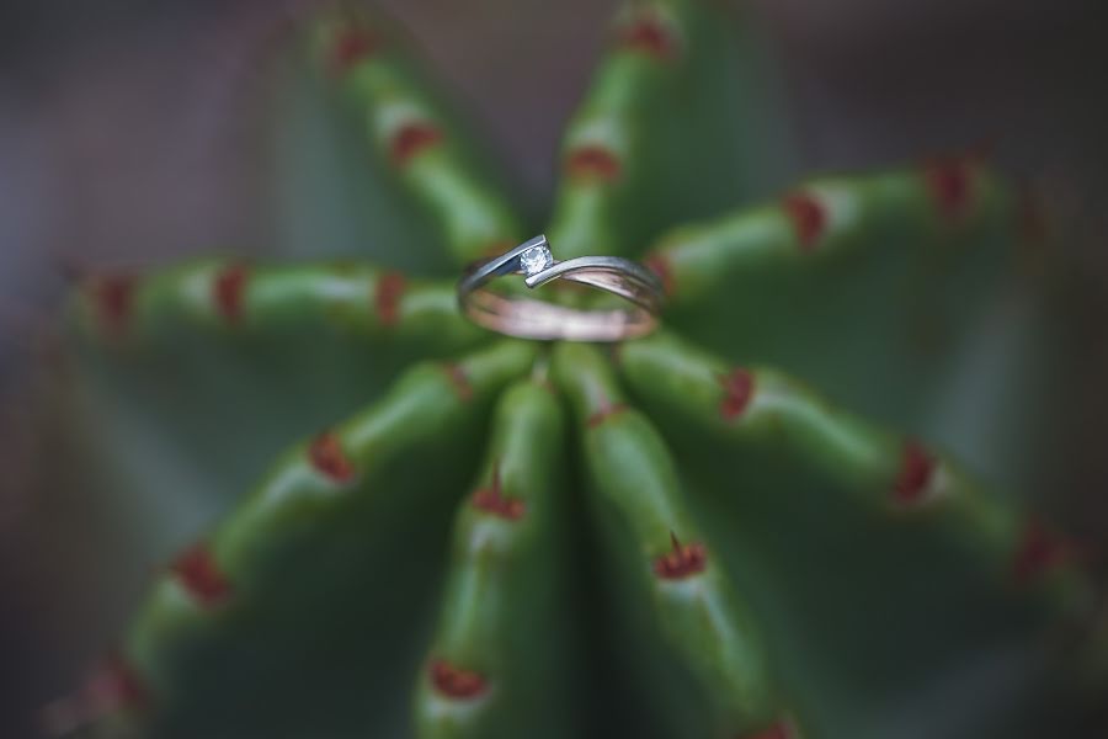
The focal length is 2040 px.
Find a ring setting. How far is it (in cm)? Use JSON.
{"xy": [557, 314], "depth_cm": 20.5}
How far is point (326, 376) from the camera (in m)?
0.207
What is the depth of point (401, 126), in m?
0.212
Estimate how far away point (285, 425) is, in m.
0.214
